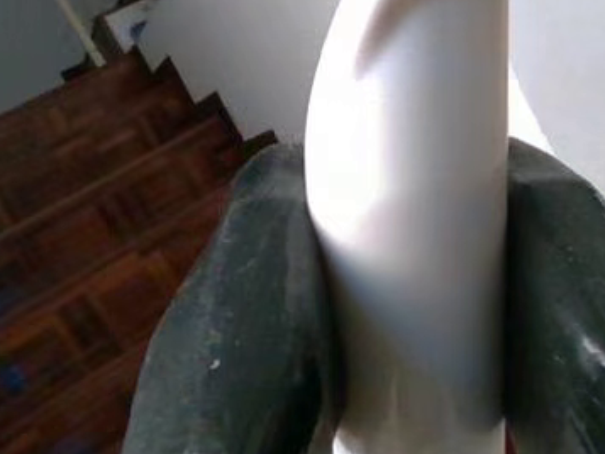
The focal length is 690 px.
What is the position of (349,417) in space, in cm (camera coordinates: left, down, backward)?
(-0.5, 2.2, -7.9)

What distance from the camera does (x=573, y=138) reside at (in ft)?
2.77

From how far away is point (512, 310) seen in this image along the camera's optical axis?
0.07 meters

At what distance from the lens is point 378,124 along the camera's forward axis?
0.205 feet

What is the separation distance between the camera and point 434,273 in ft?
0.22

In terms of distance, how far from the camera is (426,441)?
7.8 centimetres

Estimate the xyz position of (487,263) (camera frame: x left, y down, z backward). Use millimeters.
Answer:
(-19, 4, -68)

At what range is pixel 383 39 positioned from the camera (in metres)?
0.06

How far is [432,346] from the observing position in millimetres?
71

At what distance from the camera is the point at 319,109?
6.6cm

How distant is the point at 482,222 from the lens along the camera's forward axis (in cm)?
6.6

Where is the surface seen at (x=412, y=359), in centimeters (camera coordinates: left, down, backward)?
(-1.2, 1.4, -7.2)
